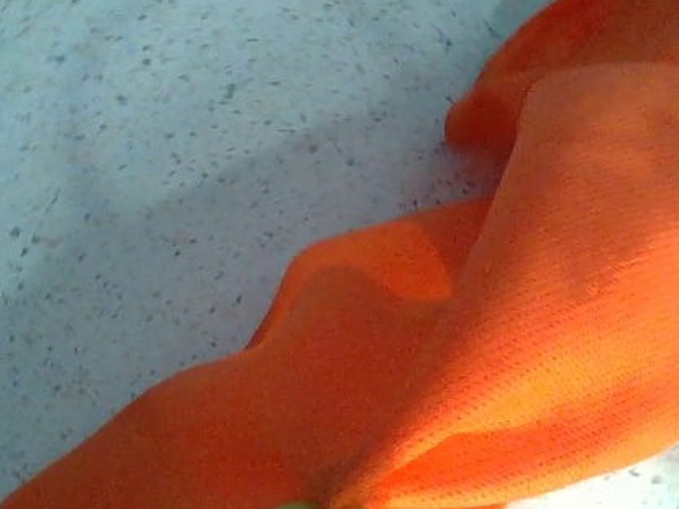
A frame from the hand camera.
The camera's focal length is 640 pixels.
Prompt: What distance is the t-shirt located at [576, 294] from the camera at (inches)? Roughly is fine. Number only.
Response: 5

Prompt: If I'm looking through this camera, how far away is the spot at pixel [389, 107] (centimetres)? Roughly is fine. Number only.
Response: 29

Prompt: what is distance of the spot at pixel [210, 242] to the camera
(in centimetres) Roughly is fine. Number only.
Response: 27

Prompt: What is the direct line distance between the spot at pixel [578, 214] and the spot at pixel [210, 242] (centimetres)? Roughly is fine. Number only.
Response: 16

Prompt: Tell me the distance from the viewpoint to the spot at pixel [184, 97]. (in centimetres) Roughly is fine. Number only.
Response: 28

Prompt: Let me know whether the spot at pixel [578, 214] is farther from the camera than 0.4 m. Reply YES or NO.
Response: NO

